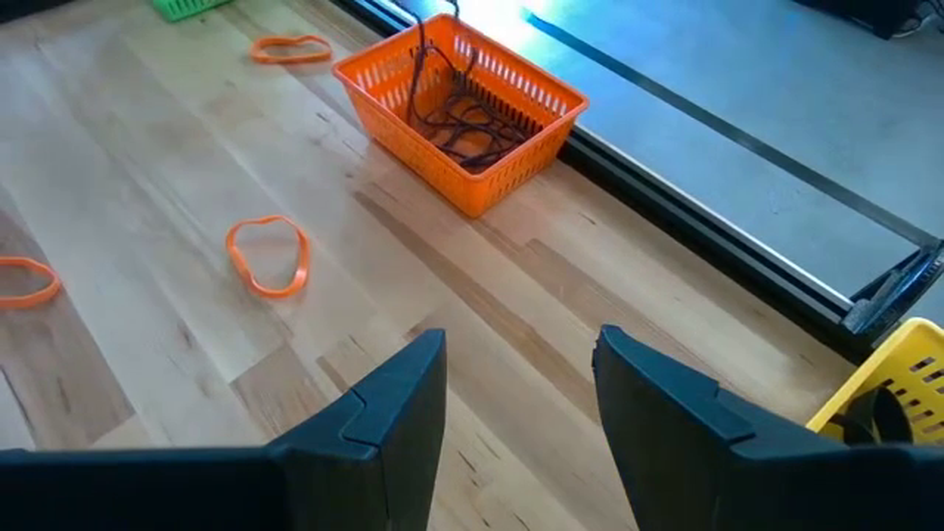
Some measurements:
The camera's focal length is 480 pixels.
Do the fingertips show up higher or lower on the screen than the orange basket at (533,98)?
lower
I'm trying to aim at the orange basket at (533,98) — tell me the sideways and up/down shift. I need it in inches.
right by 1.1, up by 1.8
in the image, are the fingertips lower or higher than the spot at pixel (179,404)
higher
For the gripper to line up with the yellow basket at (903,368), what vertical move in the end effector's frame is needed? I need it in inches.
down by 3.3
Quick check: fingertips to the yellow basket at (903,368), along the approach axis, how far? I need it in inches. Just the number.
4.8
